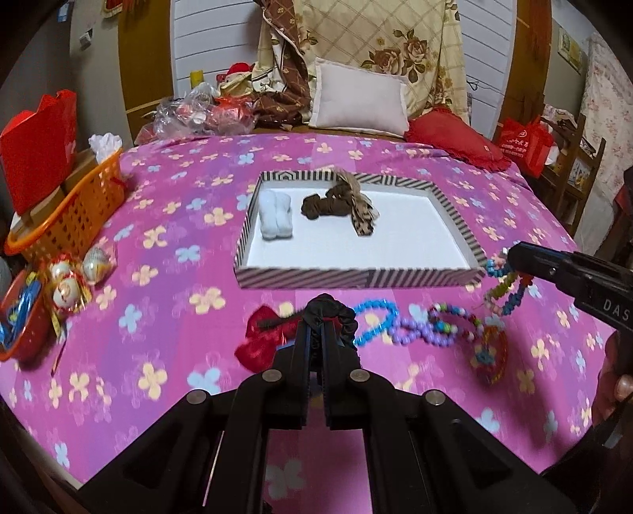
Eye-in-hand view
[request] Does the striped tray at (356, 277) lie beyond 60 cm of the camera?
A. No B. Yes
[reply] A.
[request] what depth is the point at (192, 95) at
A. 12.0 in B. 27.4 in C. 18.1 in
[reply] B.
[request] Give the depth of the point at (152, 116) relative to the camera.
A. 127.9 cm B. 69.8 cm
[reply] B.
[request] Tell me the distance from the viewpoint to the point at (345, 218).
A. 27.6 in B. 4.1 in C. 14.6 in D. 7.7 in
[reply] C.
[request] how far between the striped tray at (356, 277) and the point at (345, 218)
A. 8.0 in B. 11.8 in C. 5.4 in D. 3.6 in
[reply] C.
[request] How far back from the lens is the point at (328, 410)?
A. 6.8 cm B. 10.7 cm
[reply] A.
